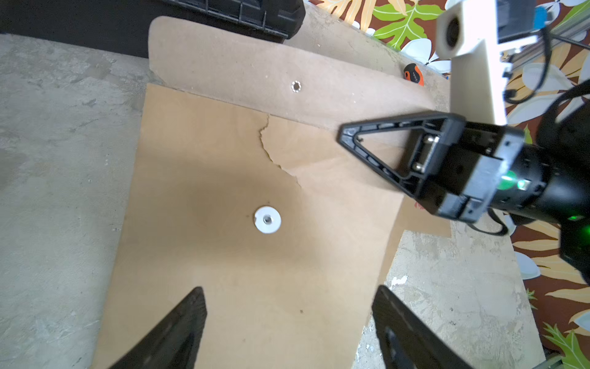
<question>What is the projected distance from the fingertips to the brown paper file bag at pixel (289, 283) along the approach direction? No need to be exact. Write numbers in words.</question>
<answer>Six centimetres.</answer>
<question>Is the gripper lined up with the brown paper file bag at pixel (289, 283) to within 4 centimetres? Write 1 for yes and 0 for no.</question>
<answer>0</answer>
